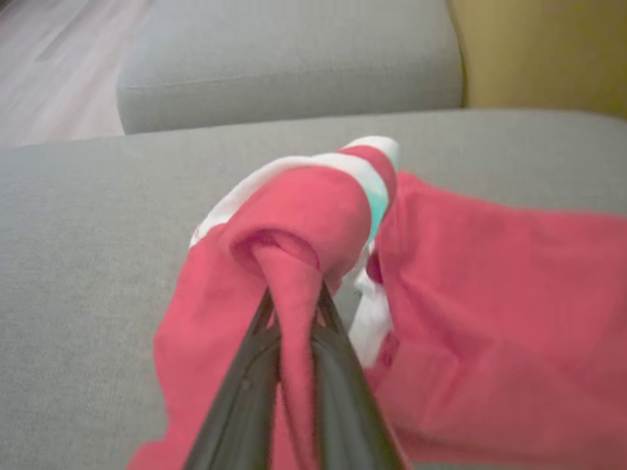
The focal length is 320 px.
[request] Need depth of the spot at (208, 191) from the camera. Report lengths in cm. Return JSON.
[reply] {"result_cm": 29.6}
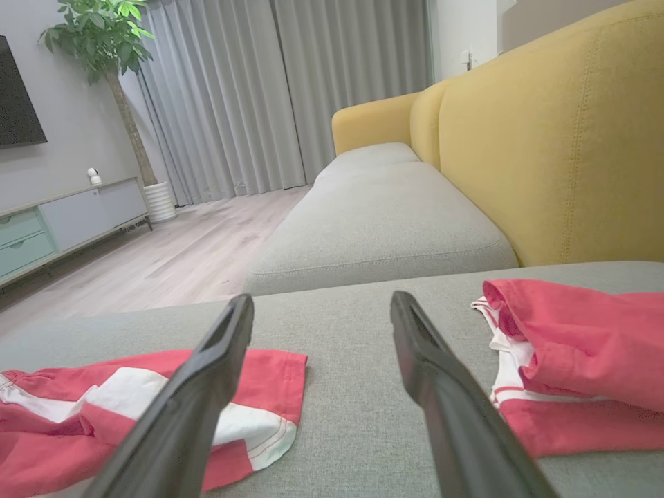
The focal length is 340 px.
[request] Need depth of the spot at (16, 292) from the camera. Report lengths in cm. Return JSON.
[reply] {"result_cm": 204.8}
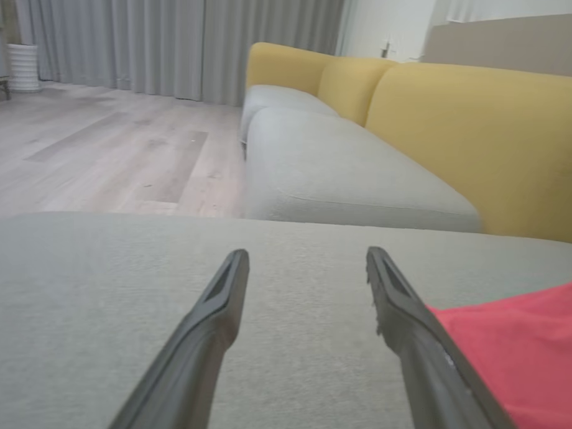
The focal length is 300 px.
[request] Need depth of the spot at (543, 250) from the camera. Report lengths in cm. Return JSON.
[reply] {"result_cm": 48.3}
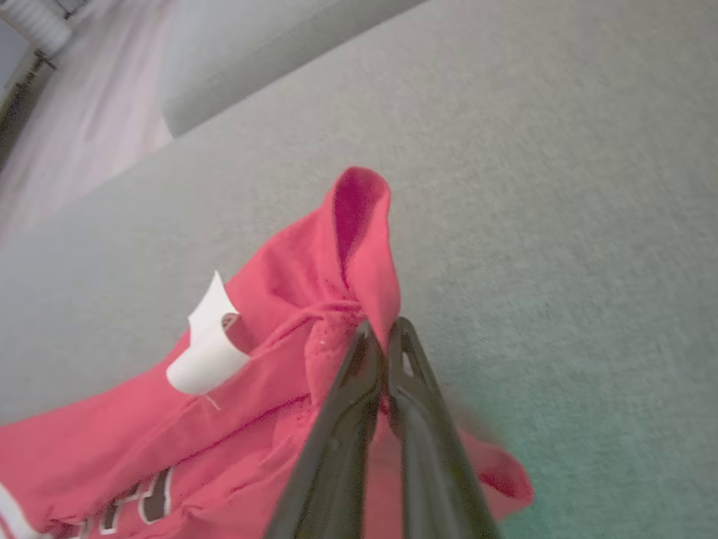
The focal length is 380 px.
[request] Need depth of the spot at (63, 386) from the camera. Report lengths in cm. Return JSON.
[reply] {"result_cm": 27.9}
